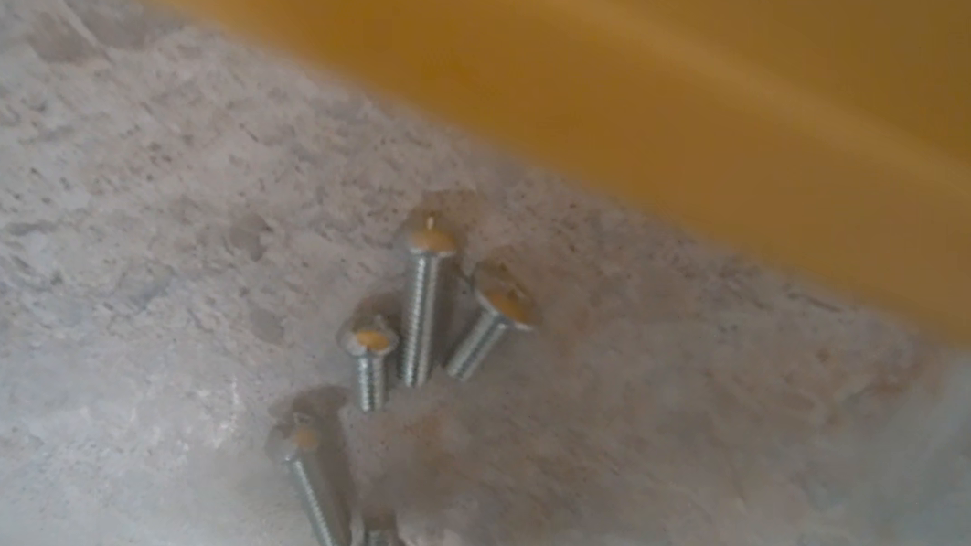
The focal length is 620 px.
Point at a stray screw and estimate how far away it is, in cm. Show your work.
Pixel: (296, 441)
Edge pixels: (284, 424), (349, 543)
Span in the image = sqrt((349 - 284)^2 + (543 - 424)^2) = 136 px
True span: about 2.3 cm
Depth = focal length * true span / span in the image = 620 * 2.3 / 136 = 10.5 cm
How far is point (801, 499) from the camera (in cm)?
10.5
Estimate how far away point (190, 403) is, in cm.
10.2
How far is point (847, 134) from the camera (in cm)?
8.5
